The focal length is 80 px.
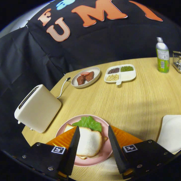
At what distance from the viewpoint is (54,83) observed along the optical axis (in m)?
1.095

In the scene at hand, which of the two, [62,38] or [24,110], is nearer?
[24,110]

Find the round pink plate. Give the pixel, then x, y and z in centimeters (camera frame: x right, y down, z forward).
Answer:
(103, 153), at (3.1, 17.9, 14.5)

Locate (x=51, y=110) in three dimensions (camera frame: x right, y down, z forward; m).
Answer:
(-0.187, 0.108, 0.354)

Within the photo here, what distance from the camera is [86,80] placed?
0.499m

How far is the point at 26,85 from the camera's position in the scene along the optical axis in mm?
777

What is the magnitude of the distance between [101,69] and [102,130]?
0.481m

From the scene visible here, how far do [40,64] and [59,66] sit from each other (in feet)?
0.948

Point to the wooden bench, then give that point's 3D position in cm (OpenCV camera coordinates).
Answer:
[143,100], at (17.6, 3.7, 23.2)

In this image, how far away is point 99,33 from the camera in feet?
1.663

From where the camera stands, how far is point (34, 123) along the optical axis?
270 mm

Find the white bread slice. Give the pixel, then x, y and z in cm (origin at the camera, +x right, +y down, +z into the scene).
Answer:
(88, 142), at (-0.5, 14.6, 16.6)

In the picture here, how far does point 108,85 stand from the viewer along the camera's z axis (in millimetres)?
385

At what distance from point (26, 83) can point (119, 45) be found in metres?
1.075

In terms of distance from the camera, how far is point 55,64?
103.8 centimetres

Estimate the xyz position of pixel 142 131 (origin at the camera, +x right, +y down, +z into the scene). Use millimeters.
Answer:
(136, 121, 160)

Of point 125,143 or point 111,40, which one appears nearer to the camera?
point 125,143

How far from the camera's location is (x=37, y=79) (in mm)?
921

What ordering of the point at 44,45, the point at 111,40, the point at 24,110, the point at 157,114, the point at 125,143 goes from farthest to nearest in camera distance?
the point at 44,45 > the point at 111,40 > the point at 24,110 > the point at 157,114 > the point at 125,143

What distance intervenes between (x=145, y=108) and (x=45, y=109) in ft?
1.295
